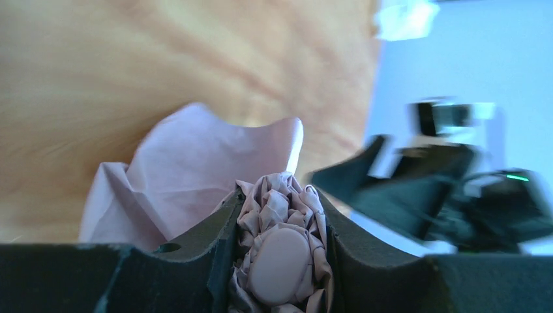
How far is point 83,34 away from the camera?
15.8 cm

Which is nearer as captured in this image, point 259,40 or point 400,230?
point 400,230

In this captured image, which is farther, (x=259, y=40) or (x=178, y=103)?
(x=259, y=40)

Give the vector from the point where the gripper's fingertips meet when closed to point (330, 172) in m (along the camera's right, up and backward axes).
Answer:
(0.056, 0.003, -0.168)

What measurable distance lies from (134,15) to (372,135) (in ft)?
2.409

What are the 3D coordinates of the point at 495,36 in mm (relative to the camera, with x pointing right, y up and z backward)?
(544, 314, -708)

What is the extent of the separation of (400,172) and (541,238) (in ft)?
0.490

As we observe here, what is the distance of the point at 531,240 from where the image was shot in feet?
0.939

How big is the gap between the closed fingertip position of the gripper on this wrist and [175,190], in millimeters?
93

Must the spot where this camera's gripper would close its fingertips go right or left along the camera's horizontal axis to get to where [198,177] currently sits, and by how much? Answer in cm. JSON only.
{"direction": "left", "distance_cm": 6.2}

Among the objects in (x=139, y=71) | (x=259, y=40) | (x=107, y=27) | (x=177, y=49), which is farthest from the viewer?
(x=259, y=40)

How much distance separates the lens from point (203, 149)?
0.221 metres

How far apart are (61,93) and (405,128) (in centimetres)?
78.5

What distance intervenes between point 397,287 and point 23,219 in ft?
0.613

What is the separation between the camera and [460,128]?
303 millimetres

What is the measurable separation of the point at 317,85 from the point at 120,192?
34.4 cm

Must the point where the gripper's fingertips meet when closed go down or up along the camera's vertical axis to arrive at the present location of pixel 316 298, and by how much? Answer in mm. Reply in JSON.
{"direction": "down", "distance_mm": 25}

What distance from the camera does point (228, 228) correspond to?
0.091 m

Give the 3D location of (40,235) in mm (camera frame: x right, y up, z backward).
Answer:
(-135, -42, -156)

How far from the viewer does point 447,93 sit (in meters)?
0.744

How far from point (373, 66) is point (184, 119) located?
643 mm

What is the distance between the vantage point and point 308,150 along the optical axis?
46.2 centimetres

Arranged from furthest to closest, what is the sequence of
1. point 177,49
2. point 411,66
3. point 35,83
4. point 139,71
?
point 411,66
point 177,49
point 139,71
point 35,83

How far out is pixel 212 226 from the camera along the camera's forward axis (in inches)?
3.64

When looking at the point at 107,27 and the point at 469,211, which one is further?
the point at 469,211

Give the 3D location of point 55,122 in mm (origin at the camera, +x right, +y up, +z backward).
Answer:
(-125, 20, -153)

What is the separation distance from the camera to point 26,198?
0.148 m
